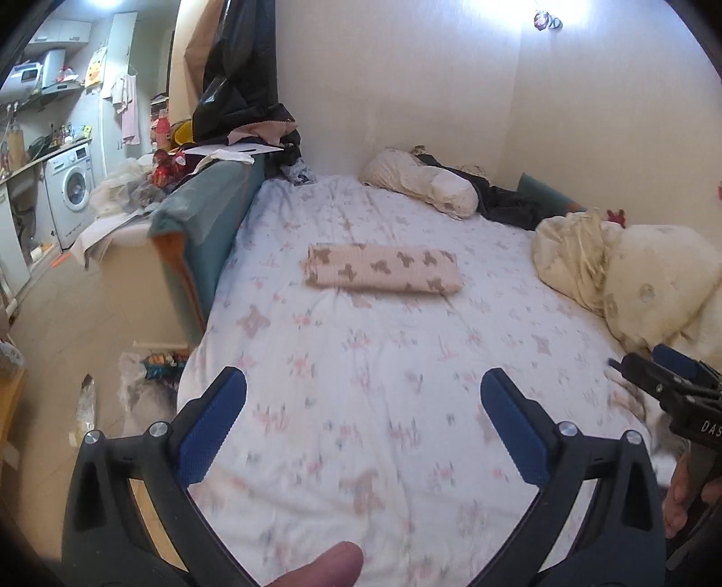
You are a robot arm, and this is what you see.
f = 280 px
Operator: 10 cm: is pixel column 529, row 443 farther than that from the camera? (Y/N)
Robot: N
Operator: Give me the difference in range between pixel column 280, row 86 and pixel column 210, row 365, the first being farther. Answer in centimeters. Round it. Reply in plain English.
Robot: Pixel column 280, row 86 sits 69 cm further back.
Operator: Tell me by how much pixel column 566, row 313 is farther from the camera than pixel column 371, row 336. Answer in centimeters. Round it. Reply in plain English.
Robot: That's about 13 cm.
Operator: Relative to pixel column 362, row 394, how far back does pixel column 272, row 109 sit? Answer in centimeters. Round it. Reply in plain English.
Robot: About 48 cm.
